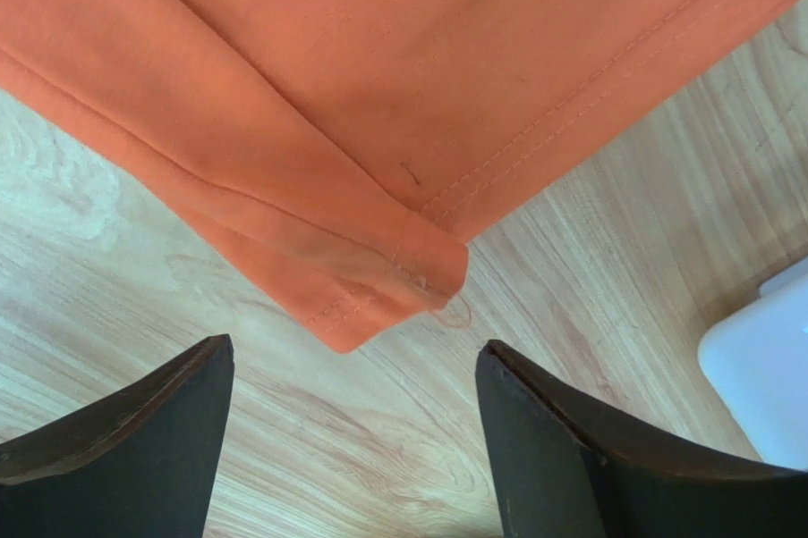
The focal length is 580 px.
Can you tell how far the orange t-shirt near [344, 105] is from the camera? No need to be exact. Tell me briefly. Answer: Its depth is about 6 inches.
